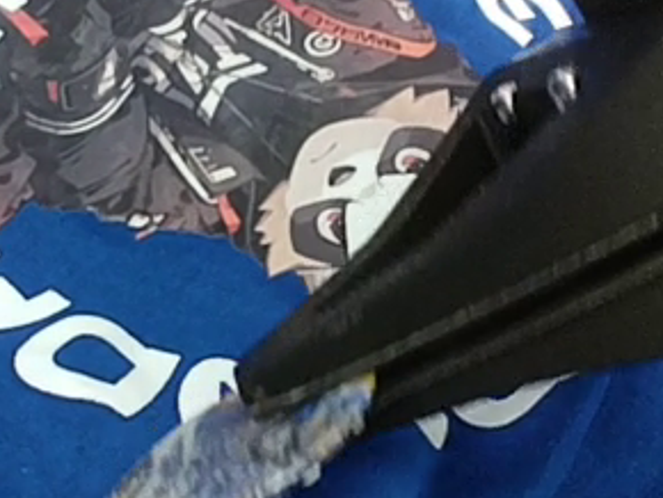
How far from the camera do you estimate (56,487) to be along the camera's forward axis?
13.0 centimetres

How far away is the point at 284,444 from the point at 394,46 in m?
0.151

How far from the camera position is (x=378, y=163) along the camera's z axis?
19.8cm

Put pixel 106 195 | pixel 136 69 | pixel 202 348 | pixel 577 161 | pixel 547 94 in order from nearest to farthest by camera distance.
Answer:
pixel 577 161, pixel 547 94, pixel 202 348, pixel 106 195, pixel 136 69

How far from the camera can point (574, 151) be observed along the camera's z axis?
3.52 inches

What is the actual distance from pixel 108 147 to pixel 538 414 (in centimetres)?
12.1

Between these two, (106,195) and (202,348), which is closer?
(202,348)

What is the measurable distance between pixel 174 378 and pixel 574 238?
88 mm

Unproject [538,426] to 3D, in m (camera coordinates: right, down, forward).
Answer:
(0.045, 0.038, 0.160)

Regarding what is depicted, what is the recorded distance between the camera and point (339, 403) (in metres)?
0.099

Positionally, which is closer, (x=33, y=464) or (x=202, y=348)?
(x=33, y=464)

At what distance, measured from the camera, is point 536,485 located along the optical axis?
0.503 ft

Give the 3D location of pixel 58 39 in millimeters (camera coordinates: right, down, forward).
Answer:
(-76, -59, 203)

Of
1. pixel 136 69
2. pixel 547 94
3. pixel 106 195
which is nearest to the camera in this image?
pixel 547 94

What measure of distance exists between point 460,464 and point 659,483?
2.13 inches

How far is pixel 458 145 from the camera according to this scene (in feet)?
0.425

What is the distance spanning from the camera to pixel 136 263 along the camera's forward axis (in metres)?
0.169

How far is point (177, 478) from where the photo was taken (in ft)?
0.337

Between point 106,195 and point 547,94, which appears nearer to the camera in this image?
point 547,94

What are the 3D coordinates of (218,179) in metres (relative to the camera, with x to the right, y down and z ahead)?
(-0.028, -0.017, 0.187)

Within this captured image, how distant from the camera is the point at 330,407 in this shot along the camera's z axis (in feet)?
0.324

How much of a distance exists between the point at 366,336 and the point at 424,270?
0.011 metres

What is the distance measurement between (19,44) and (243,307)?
10.4 cm
